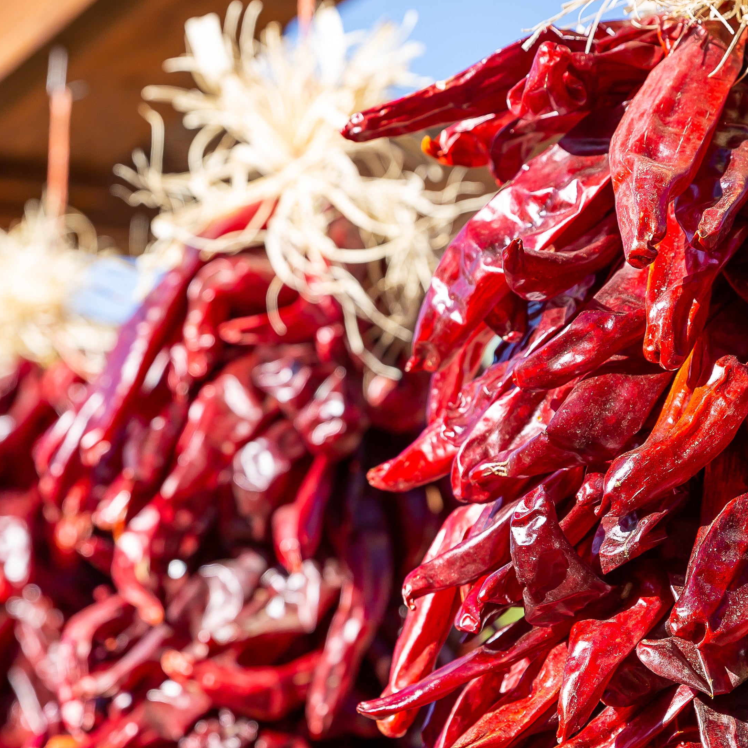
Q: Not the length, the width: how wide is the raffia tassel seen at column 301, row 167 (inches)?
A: Something like 7.1in.
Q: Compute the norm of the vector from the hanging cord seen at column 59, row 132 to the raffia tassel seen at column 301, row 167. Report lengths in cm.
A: It's about 33.0cm.
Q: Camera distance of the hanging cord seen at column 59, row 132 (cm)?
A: The depth is 157.2cm.
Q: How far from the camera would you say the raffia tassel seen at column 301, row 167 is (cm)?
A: 129.5cm from the camera.
